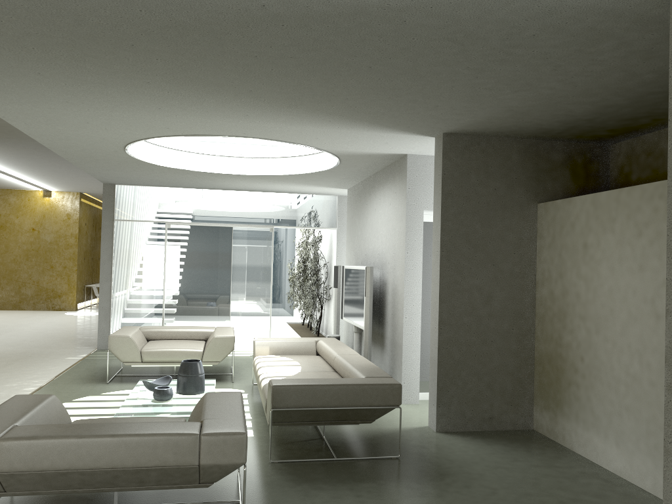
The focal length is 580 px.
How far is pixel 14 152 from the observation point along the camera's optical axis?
10.3 metres

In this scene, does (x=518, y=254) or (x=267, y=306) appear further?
(x=267, y=306)

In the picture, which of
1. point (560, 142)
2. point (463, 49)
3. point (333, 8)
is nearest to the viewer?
point (333, 8)

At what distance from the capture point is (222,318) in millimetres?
9770

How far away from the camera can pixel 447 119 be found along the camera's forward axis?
15.8 ft

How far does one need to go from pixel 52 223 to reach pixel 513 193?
14190 millimetres

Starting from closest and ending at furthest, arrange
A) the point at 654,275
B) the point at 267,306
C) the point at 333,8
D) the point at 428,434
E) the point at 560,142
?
the point at 333,8 → the point at 654,275 → the point at 428,434 → the point at 560,142 → the point at 267,306

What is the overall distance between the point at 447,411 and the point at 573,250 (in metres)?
1.79

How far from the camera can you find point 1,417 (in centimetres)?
325

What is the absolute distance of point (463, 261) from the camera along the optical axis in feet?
17.4

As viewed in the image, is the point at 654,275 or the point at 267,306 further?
the point at 267,306

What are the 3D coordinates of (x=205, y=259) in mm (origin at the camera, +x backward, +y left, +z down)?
(-9733, 2190, 126)

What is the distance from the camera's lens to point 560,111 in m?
4.48

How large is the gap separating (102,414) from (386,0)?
4617 millimetres

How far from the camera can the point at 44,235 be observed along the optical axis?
52.3 ft

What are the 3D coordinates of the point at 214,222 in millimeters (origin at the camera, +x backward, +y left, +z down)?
(-9816, 2042, -504)

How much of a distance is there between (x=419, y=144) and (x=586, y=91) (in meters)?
2.06

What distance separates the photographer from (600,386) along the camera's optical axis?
14.6 feet

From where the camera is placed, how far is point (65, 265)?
16048 mm

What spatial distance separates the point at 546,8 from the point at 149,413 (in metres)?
4.14

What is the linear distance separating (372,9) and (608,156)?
3735mm

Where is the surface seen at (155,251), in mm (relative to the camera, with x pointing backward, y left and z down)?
(-9624, 2990, -16)

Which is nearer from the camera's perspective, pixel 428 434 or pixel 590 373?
pixel 590 373
